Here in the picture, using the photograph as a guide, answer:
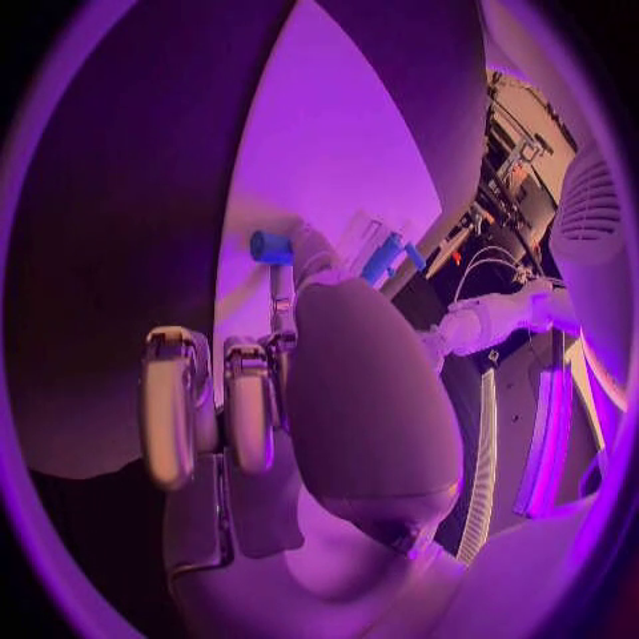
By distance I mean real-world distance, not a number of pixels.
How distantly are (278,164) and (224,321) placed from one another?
0.102 meters

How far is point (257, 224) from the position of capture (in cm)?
9.1

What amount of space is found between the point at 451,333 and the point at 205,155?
0.472 m

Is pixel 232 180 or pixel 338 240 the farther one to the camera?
pixel 338 240

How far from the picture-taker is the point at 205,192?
0.206ft

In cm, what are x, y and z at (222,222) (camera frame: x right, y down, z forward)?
(-4.7, -3.9, 7.9)

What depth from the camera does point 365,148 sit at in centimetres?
9.2

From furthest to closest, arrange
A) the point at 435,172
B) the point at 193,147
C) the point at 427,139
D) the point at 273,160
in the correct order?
the point at 435,172
the point at 427,139
the point at 273,160
the point at 193,147

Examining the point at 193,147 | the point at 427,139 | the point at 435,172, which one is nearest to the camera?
the point at 193,147

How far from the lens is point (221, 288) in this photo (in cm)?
10.7

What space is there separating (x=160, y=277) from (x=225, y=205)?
0.047 meters

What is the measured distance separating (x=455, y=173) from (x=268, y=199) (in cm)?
31.5

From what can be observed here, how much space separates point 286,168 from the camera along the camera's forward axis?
0.076 m

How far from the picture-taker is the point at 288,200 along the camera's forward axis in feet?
0.301

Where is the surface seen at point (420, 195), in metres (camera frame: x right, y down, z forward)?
(0.132, -0.125, 0.182)

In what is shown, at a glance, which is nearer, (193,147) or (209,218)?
(193,147)

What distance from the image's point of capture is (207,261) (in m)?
0.089

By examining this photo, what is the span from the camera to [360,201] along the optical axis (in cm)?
13.0

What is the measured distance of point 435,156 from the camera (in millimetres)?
138

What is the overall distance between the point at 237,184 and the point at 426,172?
19.9 cm

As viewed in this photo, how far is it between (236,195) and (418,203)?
229 millimetres

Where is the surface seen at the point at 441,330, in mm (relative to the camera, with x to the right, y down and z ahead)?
(299, 23, 363)
